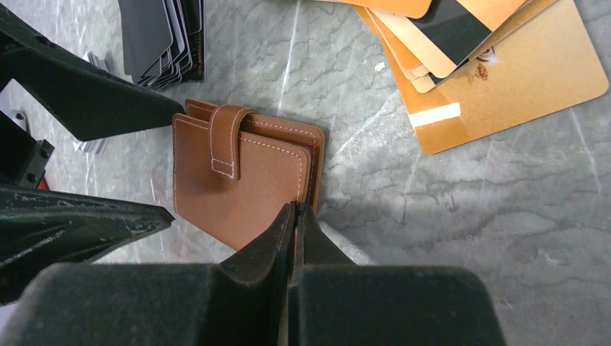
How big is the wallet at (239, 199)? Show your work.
Actual span: about 7.9 cm
Endpoints: (233, 248), (252, 109)
Apparent span = sqrt((252 - 233)^2 + (248 - 109)^2) = 140 px
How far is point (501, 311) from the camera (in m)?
0.11
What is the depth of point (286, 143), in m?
0.14
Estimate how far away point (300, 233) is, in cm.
10.5
